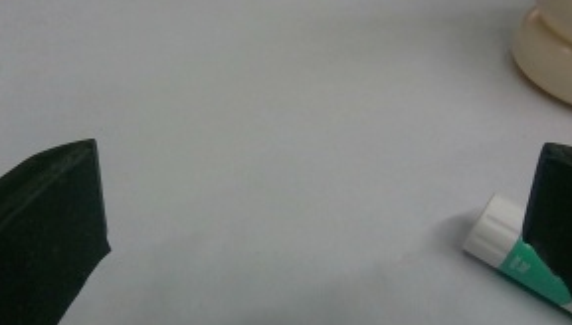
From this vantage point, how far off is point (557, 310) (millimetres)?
About 160mm from the camera.
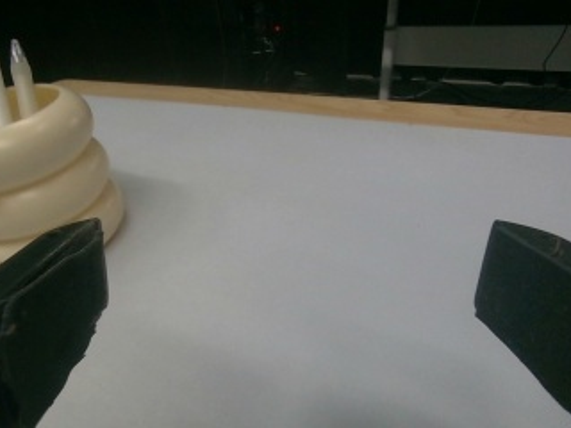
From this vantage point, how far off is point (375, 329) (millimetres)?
About 199mm from the camera.
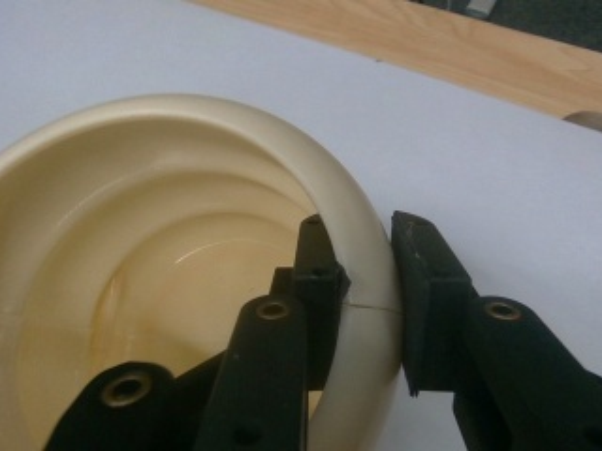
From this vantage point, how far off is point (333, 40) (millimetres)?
About 321mm from the camera.
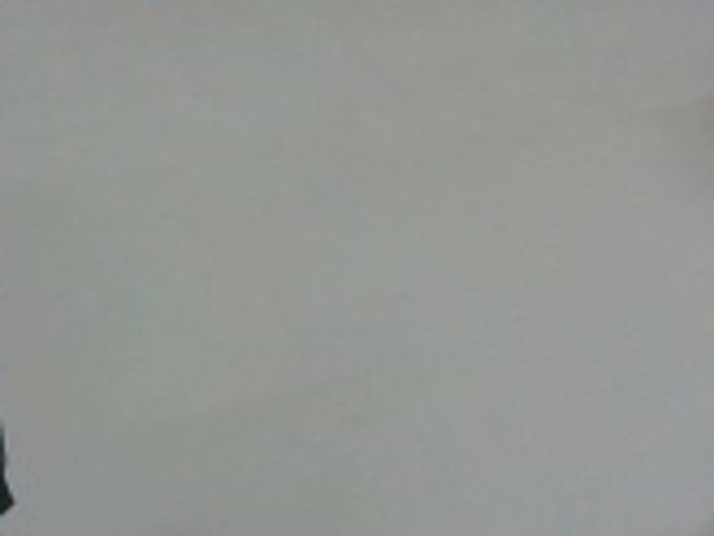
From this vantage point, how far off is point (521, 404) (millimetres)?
About 208mm from the camera.
